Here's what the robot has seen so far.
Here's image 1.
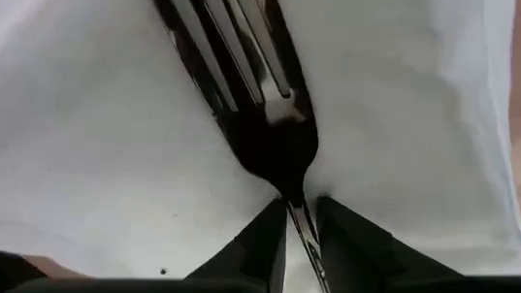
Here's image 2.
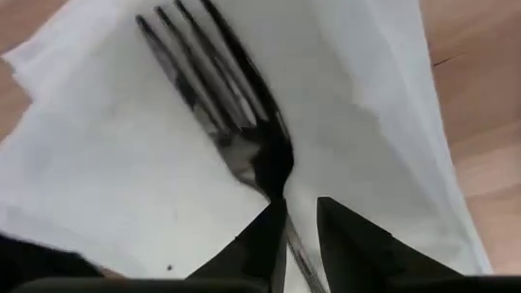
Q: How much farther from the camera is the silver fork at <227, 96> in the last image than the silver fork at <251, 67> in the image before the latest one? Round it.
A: 0.02 m
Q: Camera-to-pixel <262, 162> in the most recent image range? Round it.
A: 0.12 m
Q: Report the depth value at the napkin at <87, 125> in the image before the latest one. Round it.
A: 0.10 m
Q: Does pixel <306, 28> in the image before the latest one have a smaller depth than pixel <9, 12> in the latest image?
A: yes
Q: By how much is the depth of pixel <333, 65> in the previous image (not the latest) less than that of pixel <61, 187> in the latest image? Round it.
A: 0.05 m
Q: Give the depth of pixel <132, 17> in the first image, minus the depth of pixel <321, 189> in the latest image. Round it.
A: -0.04 m
